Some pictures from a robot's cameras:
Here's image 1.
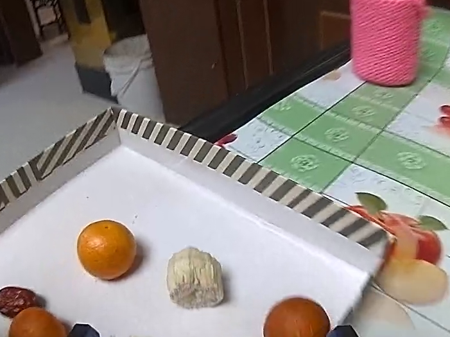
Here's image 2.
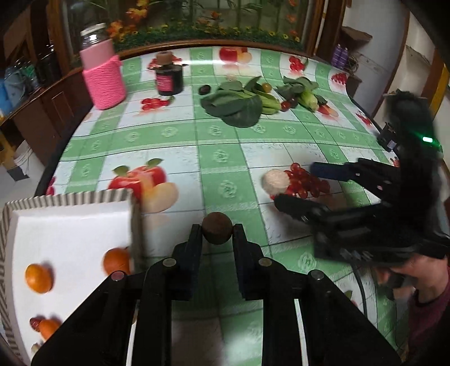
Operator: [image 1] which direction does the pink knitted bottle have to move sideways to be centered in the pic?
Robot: left
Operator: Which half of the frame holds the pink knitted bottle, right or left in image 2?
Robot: left
